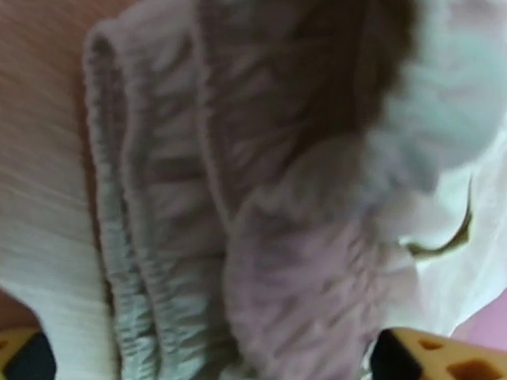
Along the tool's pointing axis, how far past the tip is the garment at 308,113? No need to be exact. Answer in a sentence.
Along where the gripper points, the separation between its tips and the garment at 308,113 is 2 cm.
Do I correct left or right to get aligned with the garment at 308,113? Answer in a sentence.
Relative to my fingers, the garment at 308,113 is on my right.
